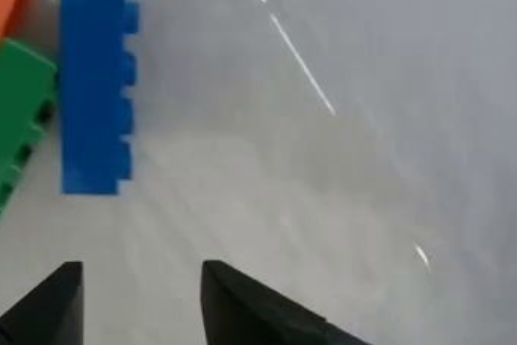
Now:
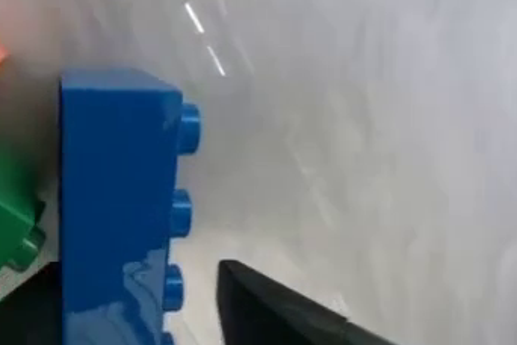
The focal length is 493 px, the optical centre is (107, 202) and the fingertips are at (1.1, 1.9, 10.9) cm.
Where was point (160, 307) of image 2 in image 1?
[119, 129]
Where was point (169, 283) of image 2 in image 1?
[123, 112]
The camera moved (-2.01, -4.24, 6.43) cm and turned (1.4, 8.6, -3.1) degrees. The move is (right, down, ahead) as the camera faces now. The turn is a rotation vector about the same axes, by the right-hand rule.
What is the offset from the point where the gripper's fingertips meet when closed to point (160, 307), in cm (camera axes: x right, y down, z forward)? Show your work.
In image 1: (119, 129)
Lens distortion: small
Corrected for the turn = (119, 129) rotated by (-1.4, -8.6, 3.1) degrees = (48, 140)
Parallax in y = 140 − 307 = -167 px
Pixels from centre = 140 − 202 = -62 px
Depth = (focal length × move down − pixels from centre × move ahead) ÷ parallax = (493 × (-4.24) − (-62) × 6.43) ÷ (-167) = (-2090.32 − (-398.66)) ÷ (-167) = -1691.66 ÷ (-167) = 10.1 cm
Right of the camera = (x − centre x) × depth ÷ focal length = (160 − 107) × 10.1 ÷ 493 = 1.1 cm
Down from the camera = (y − centre y) × depth ÷ focal length = (307 − 202) × 10.1 ÷ 493 = 2.2 cm
Offset = (right, down, depth) − fingertips = (1.1, 2.2, 10.1) − (1.1, 1.9, 10.9) = (0.0, 0.3, -0.8) cm
Between the fingers? yes
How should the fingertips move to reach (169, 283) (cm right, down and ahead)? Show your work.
In image 1: (123, 112)
Lens distortion: small
Corrected for the turn = (123, 112) rotated by (-1.4, -8.6, 3.1) degrees = (53, 123)
Parallax in y = 123 − 283 = -160 px
Pixels from centre = 123 − 202 = -79 px
Depth = (focal length × move down − pixels from centre × move ahead) ÷ parallax = (493 × (-4.24) − (-79) × 6.43) ÷ (-160) = (-2090.32 − (-507.97)) ÷ (-160) = -1582.35 ÷ (-160) = 9.9 cm
Right of the camera = (x − centre x) × depth ÷ focal length = (169 − 107) × 9.9 ÷ 493 = 1.2 cm
Down from the camera = (y − centre y) × depth ÷ focal length = (283 − 202) × 9.9 ÷ 493 = 1.6 cm
Offset = (right, down, depth) − fingertips = (1.2, 1.6, 9.9) − (1.1, 1.9, 10.9) = (0.1, -0.3, -1.0) cm
Between the fingers? yes
